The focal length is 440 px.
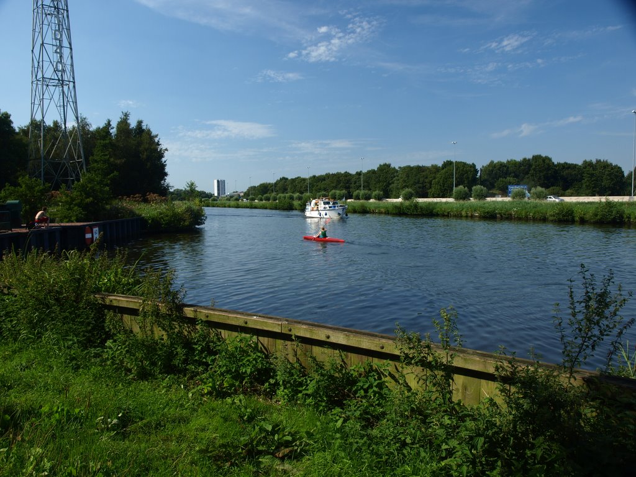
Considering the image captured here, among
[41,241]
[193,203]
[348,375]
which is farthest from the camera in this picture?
[193,203]

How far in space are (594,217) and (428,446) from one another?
169ft

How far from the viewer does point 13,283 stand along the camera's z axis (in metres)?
7.00

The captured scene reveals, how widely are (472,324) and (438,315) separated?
3.03ft

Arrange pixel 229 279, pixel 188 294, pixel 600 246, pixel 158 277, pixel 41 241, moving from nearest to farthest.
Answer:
pixel 158 277 < pixel 188 294 < pixel 229 279 < pixel 41 241 < pixel 600 246

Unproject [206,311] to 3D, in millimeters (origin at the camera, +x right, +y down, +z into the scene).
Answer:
(-1507, 987, 5914)

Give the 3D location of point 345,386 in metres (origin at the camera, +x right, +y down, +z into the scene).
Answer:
(0.30, 1.65, 4.88)

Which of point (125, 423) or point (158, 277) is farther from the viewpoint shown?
point (158, 277)

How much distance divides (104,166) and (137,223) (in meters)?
5.65

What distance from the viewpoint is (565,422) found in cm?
321

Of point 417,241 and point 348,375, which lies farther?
point 417,241

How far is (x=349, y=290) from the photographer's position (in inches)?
625

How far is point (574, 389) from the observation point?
138 inches

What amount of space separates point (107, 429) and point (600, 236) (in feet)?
125

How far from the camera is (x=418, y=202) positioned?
69812mm

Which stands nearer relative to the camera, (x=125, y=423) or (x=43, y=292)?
(x=125, y=423)

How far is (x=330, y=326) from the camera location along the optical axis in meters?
5.33

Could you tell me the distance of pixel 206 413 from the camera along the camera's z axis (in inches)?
174

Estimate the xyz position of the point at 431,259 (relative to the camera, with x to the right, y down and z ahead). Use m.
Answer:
(6.12, 1.12, 23.62)

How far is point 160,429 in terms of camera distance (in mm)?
4098

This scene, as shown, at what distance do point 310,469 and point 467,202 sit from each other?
69.1 metres

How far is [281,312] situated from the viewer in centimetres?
1252

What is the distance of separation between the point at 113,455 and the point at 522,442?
323cm
